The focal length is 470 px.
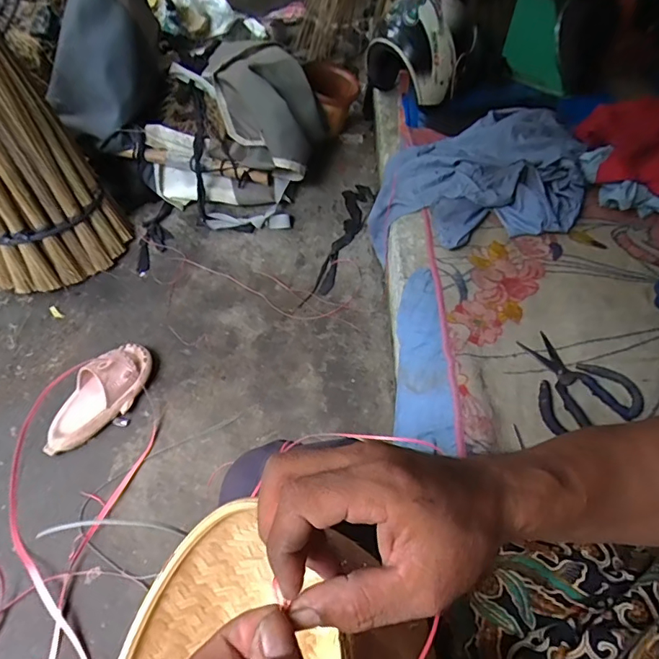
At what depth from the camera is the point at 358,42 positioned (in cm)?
139.4

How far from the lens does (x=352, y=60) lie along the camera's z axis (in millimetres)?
1402

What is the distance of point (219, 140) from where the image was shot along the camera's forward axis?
1.138 metres

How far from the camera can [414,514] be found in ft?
0.726

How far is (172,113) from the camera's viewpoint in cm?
117.4

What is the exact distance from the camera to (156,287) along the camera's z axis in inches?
45.95

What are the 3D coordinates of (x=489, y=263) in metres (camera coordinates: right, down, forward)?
(0.307, -0.126, 0.894)

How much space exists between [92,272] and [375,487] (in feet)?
3.756

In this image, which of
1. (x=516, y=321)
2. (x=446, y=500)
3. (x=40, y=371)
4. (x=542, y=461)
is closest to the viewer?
(x=446, y=500)

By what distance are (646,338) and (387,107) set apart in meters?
0.790

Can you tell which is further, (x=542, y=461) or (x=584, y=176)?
(x=584, y=176)

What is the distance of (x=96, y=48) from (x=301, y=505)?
3.872 feet

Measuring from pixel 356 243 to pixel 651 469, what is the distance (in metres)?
0.969

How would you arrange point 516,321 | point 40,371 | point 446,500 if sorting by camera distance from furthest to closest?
point 40,371 > point 516,321 > point 446,500

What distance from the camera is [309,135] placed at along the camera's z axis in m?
1.134

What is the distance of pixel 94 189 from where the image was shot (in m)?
1.079

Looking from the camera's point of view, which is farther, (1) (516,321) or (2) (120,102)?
(2) (120,102)

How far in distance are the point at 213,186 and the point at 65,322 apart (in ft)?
1.625

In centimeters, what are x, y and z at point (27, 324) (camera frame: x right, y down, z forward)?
(-73.1, -1.3, 113.1)

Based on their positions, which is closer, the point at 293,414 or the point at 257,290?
the point at 293,414

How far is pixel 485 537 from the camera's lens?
238mm

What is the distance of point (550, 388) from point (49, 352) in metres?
1.071

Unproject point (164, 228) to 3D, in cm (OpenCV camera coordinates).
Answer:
(-43.4, -26.6, 122.5)
